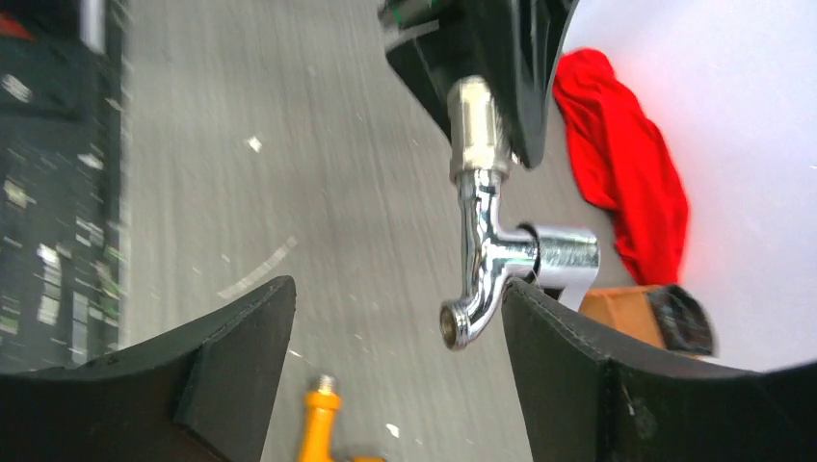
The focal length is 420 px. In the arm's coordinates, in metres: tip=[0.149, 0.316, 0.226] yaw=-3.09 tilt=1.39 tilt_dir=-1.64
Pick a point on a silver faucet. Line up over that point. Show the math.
Silver faucet: at (540, 254)
Going straight down, the gripper lands at: (243, 373)
Error right in the image ≈ 0.062 m
Error up in the image ≈ 0.022 m
Image right, in the arm's axes = (cos(yaw), sin(yaw)) = (cos(-3.09), sin(-3.09)) = (-0.999, -0.052)
Image up, in the arm's axes = (-sin(yaw), cos(yaw)) = (0.052, -0.999)
Move = error right · image right + error up · image up = 0.062 · (-0.999, -0.052) + 0.022 · (0.052, -0.999) = (-0.061, -0.025) m
Goal = tip + move = (0.149, 0.316) + (-0.061, -0.025) = (0.088, 0.291) m
Distance to move = √((-0.061)² + (-0.025)²) = 0.066 m
Lined up already (within 0.02 m)? 0.066 ≥ 0.02, so no
